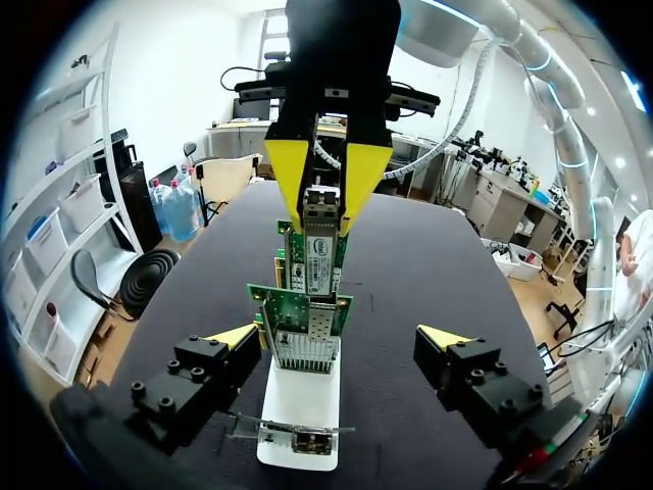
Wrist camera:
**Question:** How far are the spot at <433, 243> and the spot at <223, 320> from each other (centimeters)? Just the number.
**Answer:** 44.3

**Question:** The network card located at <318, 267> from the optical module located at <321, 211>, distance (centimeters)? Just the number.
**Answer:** 3.2

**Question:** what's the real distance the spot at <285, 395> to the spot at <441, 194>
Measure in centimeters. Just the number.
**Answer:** 280.1

